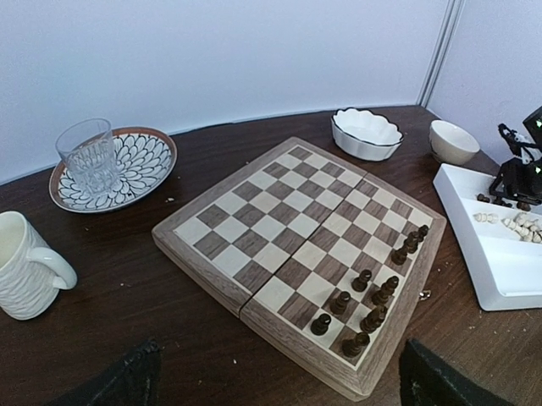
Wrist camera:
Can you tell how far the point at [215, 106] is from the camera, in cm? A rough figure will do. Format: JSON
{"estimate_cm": 53}
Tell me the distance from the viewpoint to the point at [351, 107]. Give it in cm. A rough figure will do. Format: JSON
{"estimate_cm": 69}
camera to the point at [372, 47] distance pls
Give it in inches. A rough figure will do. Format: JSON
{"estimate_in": 23}
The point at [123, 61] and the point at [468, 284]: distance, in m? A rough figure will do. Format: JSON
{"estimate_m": 0.63}
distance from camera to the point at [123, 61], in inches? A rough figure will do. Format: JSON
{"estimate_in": 15}
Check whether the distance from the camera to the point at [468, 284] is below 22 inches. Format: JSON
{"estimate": true}
